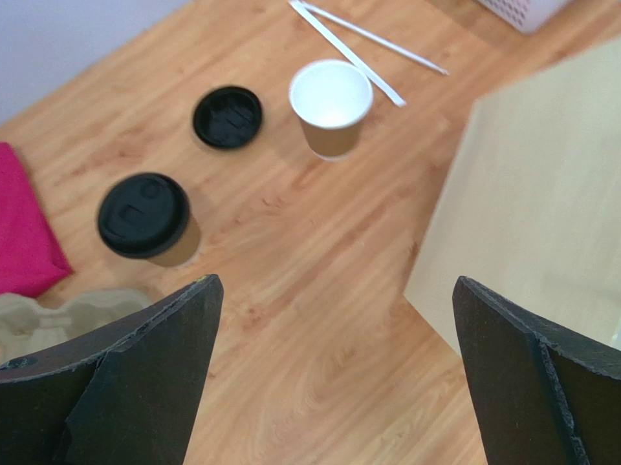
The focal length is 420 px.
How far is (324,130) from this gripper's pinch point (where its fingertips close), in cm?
32.7

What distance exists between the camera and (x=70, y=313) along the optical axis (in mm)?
444

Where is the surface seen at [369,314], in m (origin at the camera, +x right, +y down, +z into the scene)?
(0.065, 0.090, 0.457)

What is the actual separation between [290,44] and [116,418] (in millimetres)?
598

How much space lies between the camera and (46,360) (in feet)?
0.26

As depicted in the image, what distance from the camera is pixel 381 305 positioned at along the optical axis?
46.0cm

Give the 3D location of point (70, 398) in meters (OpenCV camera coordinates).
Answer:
(-0.038, 0.026, 0.069)

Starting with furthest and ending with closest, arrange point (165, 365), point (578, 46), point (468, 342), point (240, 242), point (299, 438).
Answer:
point (578, 46), point (240, 242), point (299, 438), point (468, 342), point (165, 365)

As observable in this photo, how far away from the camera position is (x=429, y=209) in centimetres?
49.5

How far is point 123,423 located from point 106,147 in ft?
1.79

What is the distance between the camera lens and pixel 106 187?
0.54 meters

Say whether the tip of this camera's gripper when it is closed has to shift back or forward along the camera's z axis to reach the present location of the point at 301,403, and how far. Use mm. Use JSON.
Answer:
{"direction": "forward", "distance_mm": 282}

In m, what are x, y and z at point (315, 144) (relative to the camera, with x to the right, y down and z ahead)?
(0.007, -0.103, 0.498)

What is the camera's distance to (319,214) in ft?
1.65

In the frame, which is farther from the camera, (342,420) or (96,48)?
(96,48)

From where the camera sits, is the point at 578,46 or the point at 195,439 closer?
the point at 195,439

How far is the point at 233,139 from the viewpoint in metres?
0.55

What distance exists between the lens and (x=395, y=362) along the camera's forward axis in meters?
0.44

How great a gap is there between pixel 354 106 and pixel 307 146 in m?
0.11

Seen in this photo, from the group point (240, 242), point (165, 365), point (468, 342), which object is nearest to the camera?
point (165, 365)

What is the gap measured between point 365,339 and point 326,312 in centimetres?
5.0

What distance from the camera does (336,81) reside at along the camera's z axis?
0.46 m

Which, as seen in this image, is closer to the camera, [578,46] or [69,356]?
[69,356]

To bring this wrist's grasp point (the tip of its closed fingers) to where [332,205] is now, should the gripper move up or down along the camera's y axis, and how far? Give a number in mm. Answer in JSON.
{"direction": "up", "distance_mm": 53}

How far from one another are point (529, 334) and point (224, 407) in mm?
405

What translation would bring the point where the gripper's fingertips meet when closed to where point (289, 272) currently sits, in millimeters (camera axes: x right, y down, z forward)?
(-33, 26, 332)

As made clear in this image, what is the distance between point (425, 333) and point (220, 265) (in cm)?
24.3
